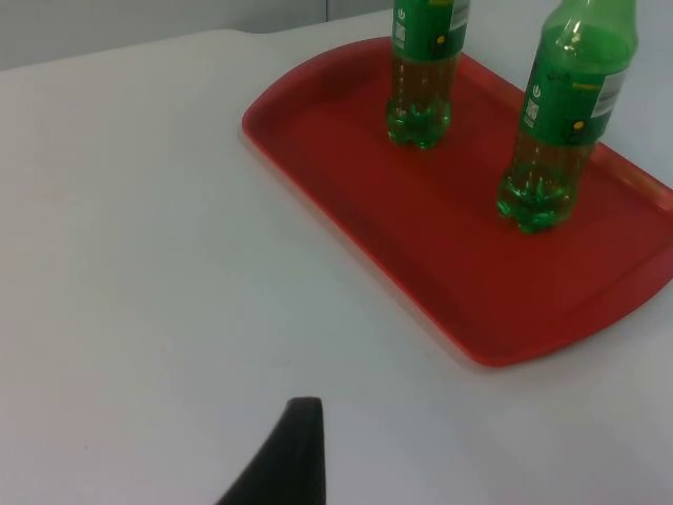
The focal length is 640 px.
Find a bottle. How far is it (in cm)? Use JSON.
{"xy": [587, 47], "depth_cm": 41.8}
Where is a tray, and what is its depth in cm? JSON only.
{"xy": [510, 295], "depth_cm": 49.6}
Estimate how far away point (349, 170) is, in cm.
58.6
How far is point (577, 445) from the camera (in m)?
0.419
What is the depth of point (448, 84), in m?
0.565
